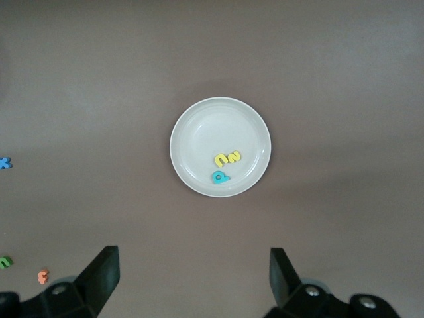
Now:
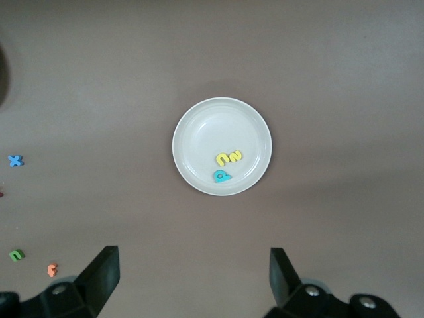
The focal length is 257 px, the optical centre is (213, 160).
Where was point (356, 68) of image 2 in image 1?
[354, 68]
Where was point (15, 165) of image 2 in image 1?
[3, 167]
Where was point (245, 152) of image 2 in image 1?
[244, 153]
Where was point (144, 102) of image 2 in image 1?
[140, 102]
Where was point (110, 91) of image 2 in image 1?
[104, 90]
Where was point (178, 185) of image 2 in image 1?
[176, 187]
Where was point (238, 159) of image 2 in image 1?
[237, 160]
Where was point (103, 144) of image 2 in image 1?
[97, 145]
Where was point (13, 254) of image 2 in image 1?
[1, 261]
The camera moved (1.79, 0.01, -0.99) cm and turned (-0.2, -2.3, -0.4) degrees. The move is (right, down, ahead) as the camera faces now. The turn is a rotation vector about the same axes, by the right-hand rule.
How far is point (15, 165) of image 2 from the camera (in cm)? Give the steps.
Same point in image 1: (3, 167)
Lens distortion: small
Corrected for the turn = (3, 167) rotated by (0.2, 2.3, 0.4) degrees = (20, 165)
Shift in x = 20 - 15 = 5 px, too small to triangulate
Depth: about 55.9 cm
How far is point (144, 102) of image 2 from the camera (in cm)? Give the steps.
Same point in image 1: (140, 102)
Lens distortion: small
Corrected for the turn = (140, 102) rotated by (0.2, 2.3, 0.4) degrees = (151, 101)
Shift in x = 151 - 144 = 7 px, too small to triangulate
Depth: about 52.8 cm
